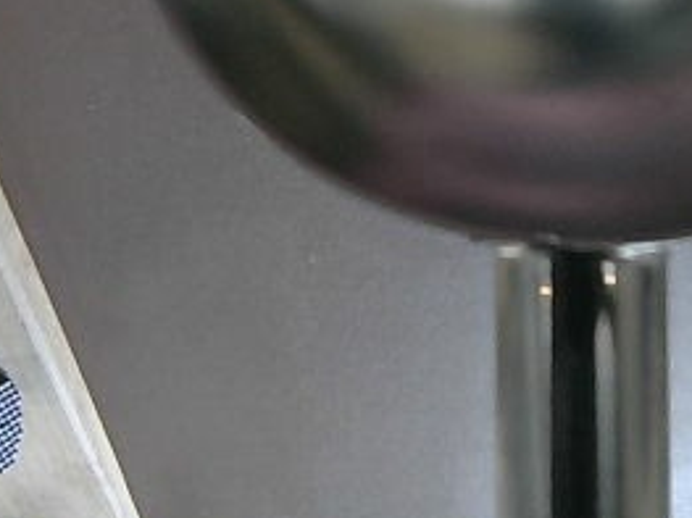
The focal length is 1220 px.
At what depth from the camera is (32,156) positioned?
1.237 feet

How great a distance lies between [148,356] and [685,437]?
219 mm

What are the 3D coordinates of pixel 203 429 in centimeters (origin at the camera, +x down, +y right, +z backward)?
(6.8, -5.6, -50.2)

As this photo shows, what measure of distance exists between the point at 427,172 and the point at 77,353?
0.375 metres

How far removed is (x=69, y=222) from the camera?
401 mm

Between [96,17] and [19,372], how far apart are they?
0.159 m

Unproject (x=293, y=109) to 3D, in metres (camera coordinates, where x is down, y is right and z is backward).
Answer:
(-0.013, -0.005, -0.108)

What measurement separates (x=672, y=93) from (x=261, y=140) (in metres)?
0.279

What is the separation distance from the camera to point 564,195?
0.330ft

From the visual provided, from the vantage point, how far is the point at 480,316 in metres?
0.436

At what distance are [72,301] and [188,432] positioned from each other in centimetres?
9.4

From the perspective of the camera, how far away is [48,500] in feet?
1.697

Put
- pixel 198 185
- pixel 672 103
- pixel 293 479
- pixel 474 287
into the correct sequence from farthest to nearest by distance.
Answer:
pixel 293 479
pixel 474 287
pixel 198 185
pixel 672 103

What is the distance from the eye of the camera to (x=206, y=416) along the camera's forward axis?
0.495 metres

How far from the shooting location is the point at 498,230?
0.352 feet

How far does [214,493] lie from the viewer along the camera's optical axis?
54.4 centimetres

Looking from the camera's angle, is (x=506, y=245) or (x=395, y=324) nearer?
(x=506, y=245)

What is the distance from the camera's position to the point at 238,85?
111 mm

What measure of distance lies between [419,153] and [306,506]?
46.3 cm

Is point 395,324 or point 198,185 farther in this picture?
point 395,324

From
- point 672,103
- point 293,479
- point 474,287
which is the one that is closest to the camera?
point 672,103

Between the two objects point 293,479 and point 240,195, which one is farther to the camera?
point 293,479

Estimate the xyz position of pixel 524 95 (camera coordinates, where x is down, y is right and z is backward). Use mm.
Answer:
(-13, 14, -96)
